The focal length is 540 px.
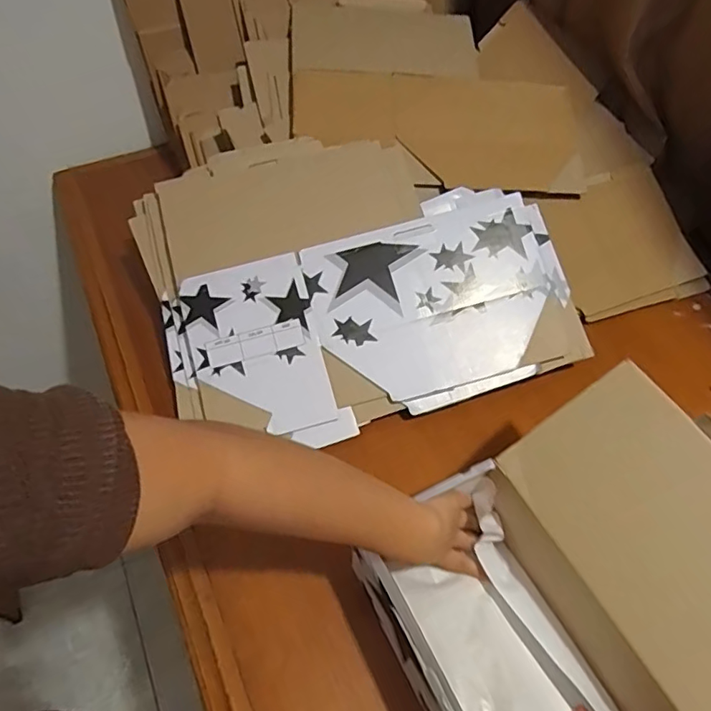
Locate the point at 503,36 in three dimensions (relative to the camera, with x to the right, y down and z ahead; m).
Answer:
(0.215, -0.463, 0.780)

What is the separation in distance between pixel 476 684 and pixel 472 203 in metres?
0.50

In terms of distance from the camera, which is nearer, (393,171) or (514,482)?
(514,482)

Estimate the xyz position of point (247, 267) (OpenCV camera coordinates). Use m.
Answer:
(-0.125, -0.102, 0.624)

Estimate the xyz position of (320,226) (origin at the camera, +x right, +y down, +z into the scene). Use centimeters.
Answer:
(-4.5, -16.8, 70.4)

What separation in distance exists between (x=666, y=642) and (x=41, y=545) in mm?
438

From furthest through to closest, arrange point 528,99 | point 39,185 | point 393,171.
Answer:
1. point 39,185
2. point 528,99
3. point 393,171

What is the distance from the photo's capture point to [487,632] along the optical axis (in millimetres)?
494

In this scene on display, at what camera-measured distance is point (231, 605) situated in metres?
0.51

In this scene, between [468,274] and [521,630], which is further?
[468,274]

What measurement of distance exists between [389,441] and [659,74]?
2.111 ft

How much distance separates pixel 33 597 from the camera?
1.17 metres

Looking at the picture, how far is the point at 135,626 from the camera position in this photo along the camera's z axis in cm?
117.8

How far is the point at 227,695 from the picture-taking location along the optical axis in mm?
472

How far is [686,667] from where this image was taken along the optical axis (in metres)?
0.40

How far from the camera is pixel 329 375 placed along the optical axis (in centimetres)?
60.9

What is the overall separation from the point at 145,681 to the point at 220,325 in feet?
3.01

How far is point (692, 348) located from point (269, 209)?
568 millimetres

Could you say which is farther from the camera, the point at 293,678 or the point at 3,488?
the point at 293,678

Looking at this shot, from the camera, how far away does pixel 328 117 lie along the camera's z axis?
74.3cm

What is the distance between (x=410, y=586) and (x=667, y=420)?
0.28 meters

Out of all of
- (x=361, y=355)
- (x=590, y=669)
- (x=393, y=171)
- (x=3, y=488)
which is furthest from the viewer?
(x=393, y=171)

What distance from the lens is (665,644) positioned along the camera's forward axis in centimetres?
41.1
